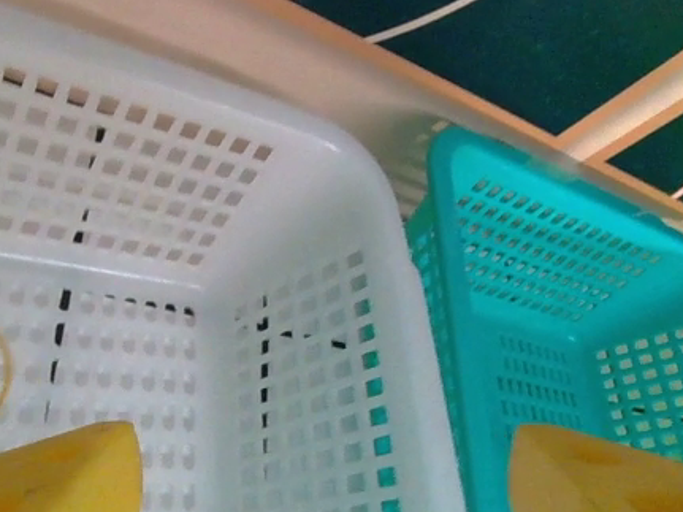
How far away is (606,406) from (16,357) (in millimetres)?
368

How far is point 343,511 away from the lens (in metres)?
0.222

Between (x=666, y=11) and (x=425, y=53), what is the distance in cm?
10.8

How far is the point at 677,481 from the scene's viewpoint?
0.075 meters

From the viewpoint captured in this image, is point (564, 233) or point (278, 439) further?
point (564, 233)

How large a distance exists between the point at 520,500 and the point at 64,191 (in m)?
0.218

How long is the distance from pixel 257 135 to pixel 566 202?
194 mm

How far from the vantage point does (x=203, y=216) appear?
27.4 cm

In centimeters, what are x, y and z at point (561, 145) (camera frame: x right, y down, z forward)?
(12.6, -6.4, 36.3)

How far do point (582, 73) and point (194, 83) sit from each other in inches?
7.79

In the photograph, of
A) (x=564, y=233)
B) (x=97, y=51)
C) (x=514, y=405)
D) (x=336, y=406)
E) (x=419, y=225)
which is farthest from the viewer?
(x=514, y=405)

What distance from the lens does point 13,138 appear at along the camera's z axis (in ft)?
0.728

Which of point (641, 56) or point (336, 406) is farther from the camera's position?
point (641, 56)

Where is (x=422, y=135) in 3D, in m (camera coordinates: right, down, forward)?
(0.044, -0.066, 0.344)

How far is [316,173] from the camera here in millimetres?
257

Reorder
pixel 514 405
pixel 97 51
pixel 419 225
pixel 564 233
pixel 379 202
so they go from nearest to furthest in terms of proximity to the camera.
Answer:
pixel 97 51
pixel 379 202
pixel 419 225
pixel 564 233
pixel 514 405

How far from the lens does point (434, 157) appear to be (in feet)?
0.953

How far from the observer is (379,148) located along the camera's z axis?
1.141 ft

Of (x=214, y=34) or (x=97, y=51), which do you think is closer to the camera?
(x=97, y=51)

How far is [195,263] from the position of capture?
292 millimetres

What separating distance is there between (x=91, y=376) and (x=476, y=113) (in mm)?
229

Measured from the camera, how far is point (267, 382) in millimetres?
266

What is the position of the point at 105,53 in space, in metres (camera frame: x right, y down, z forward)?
(-0.081, -0.070, 0.208)
